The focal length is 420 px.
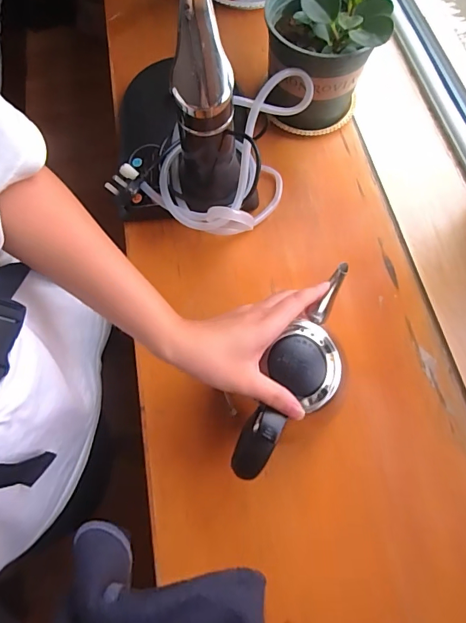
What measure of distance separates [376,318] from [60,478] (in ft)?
1.331

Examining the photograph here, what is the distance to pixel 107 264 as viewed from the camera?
14.22 inches

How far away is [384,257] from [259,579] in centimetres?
38.6

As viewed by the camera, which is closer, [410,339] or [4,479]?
[4,479]

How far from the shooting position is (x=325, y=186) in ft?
1.887

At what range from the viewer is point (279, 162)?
59.0cm

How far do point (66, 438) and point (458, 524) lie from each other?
420 millimetres

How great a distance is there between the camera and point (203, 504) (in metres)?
0.525

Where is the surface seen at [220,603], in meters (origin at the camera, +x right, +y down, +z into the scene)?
(-0.008, 0.163, 0.311)

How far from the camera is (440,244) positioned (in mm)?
569

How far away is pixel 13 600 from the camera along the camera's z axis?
0.963 meters

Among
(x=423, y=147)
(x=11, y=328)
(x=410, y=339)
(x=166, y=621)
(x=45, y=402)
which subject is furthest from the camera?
(x=423, y=147)

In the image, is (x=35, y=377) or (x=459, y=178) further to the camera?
(x=459, y=178)

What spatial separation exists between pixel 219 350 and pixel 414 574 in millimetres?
326

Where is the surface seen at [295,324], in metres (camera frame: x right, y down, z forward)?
(0.061, 0.002, 0.423)

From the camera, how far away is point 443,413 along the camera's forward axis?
53.6cm

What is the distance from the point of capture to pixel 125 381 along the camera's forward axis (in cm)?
123.1

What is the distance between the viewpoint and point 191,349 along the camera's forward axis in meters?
0.366

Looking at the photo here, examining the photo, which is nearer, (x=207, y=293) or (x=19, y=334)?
(x=19, y=334)

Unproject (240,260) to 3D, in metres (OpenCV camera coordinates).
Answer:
(0.011, -0.080, 0.565)

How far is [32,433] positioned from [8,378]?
0.062 meters

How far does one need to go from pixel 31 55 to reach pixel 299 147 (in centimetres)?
166.4

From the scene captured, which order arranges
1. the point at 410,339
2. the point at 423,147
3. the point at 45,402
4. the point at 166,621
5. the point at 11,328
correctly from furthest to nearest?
1. the point at 423,147
2. the point at 410,339
3. the point at 45,402
4. the point at 11,328
5. the point at 166,621
